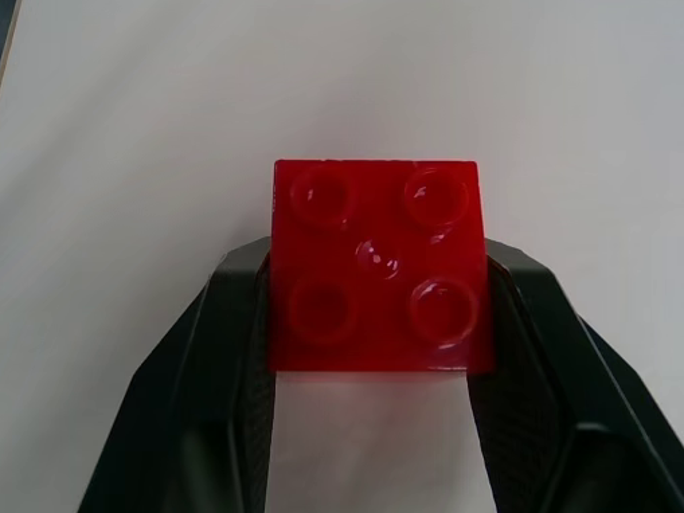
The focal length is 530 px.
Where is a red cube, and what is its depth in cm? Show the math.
Pixel: (380, 289)
Edge pixels: (270, 265), (485, 265)
Size in pixels = 485 - 270 = 215 px
Real size ≈ 3.1 cm
Depth = focal length × real size / size in pixels = 530 × 3.1 / 215 = 7.6 cm
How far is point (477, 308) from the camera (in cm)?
7.4
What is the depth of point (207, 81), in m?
0.126
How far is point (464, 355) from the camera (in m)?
0.074
